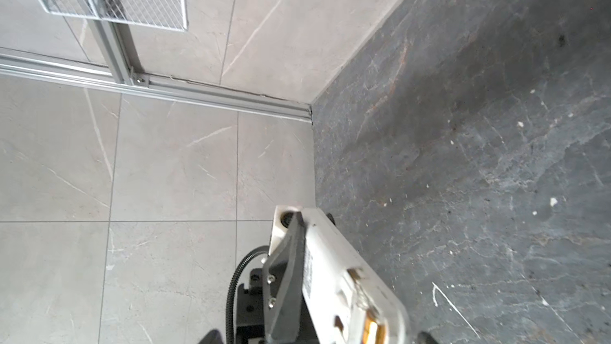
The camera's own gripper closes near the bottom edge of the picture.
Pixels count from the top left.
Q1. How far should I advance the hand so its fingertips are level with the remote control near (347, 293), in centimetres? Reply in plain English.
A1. Along the tool axis, the remote control near (347, 293) sits beyond the tool tip by 2.6 cm.

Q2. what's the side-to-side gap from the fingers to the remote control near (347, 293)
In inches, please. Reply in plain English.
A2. Measured left/right from the fingertips, the remote control near (347, 293) sits 0.5 in right.

